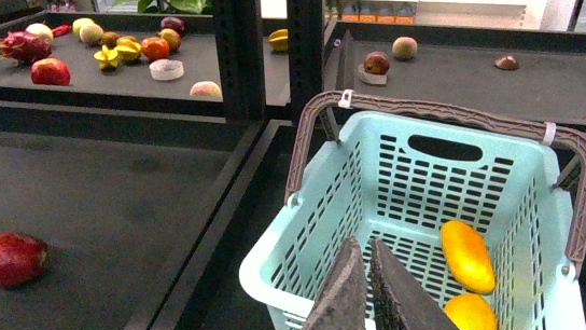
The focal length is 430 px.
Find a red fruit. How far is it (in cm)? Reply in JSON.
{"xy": [9, 260], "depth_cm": 57.8}
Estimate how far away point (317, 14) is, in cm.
80.0
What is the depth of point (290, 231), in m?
0.445
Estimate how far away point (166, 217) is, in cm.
73.2
